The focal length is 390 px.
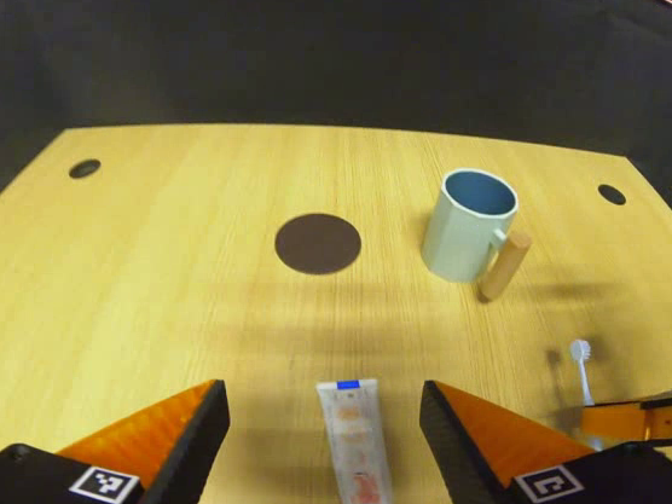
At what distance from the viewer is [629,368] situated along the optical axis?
32.4cm

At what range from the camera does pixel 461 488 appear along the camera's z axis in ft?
0.29

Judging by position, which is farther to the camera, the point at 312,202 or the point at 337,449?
the point at 312,202

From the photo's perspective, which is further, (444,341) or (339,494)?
(444,341)

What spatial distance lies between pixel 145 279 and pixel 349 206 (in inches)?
10.65

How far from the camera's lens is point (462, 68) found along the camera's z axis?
504mm

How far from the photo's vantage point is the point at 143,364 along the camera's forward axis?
314 mm

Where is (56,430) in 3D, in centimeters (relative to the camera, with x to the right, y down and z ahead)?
(-24.9, 19.3, 24.7)

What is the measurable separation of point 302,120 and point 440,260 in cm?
37.6

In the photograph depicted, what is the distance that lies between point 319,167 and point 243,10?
0.29 metres

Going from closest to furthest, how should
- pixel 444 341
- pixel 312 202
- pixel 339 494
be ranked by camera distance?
1. pixel 339 494
2. pixel 444 341
3. pixel 312 202

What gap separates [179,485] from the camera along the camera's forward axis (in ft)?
0.26

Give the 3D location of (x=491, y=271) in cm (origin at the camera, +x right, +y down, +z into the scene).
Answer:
(15.5, 2.4, 36.5)

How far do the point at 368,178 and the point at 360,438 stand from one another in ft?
1.28

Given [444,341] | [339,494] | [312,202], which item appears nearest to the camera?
[339,494]

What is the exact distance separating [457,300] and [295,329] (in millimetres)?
173

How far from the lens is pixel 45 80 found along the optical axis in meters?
0.50

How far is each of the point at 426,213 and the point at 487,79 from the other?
10.76 inches

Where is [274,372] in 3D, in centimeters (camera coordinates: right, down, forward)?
(-5.3, 12.3, 32.6)

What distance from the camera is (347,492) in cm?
24.1

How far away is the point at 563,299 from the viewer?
15.69 inches

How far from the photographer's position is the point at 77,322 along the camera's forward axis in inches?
13.18

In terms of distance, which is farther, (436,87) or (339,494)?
(436,87)
